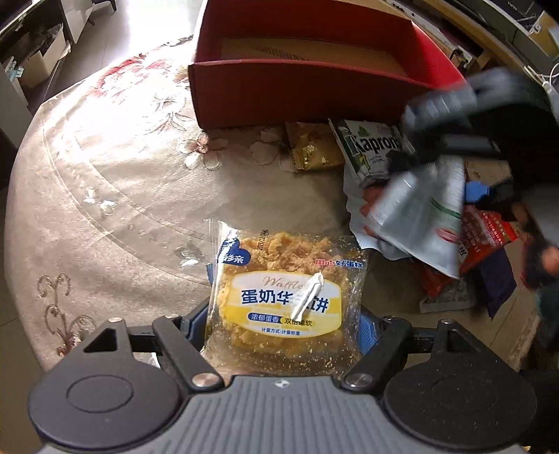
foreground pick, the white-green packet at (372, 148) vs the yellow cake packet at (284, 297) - the yellow cake packet
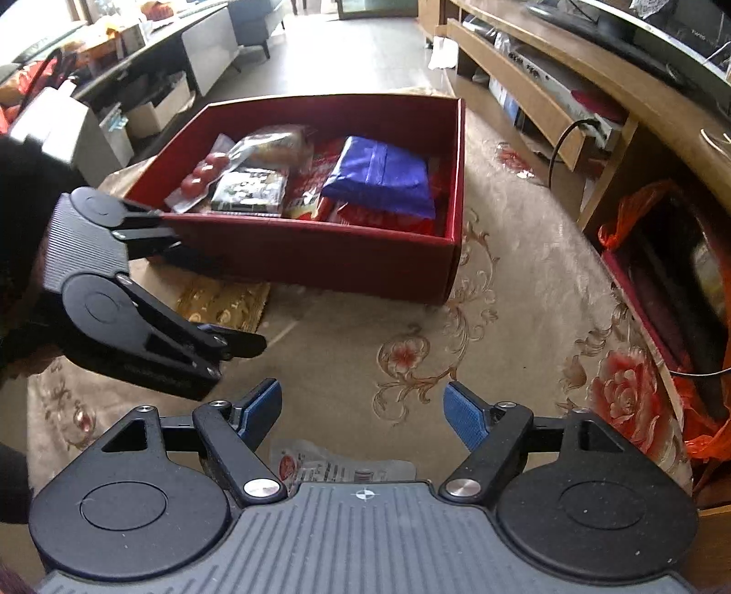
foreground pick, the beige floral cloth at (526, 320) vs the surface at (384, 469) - the surface at (384, 469)
